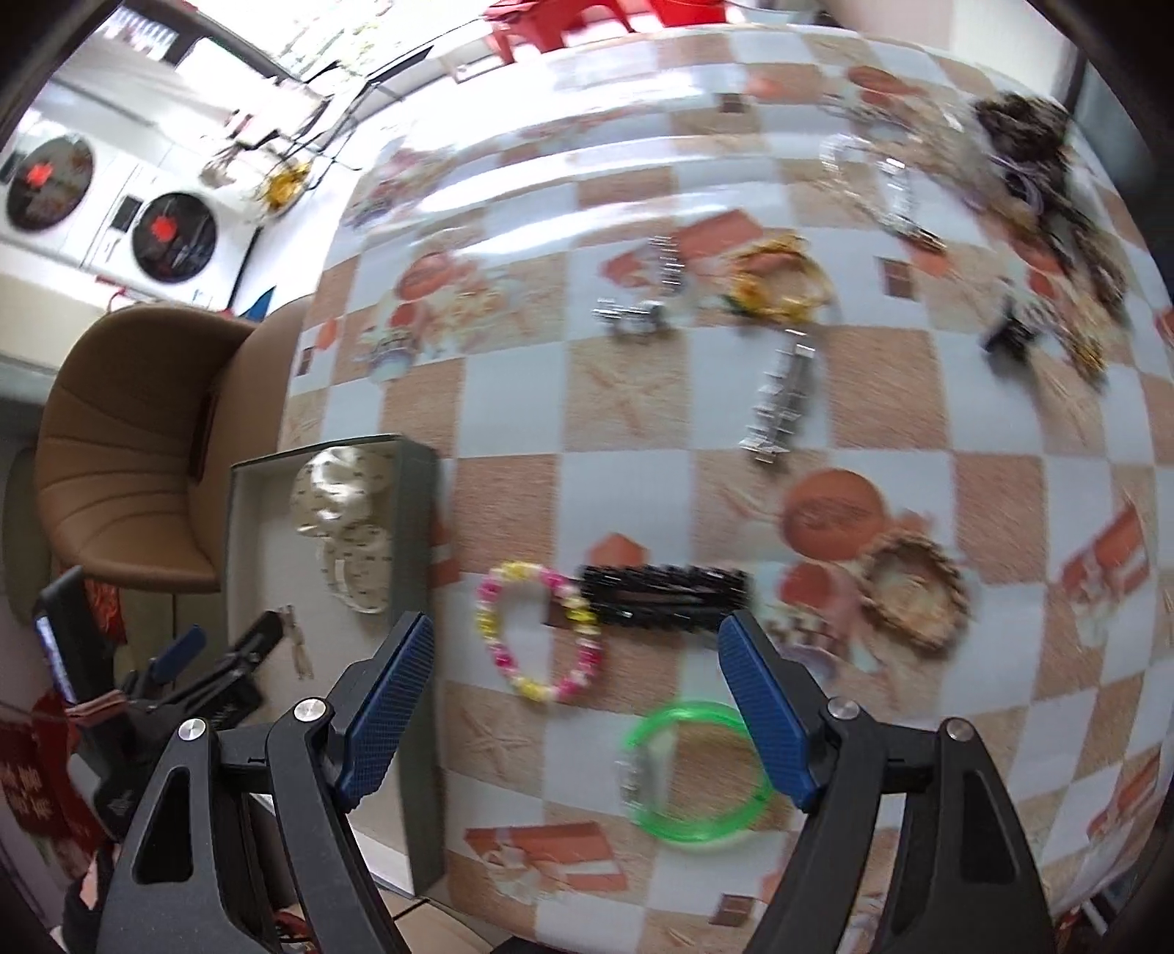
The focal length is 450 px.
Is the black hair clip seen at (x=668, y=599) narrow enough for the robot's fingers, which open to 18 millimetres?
No.
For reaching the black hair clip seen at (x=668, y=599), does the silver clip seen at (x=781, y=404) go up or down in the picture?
Down.
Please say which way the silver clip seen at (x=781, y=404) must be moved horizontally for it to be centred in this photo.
Left.
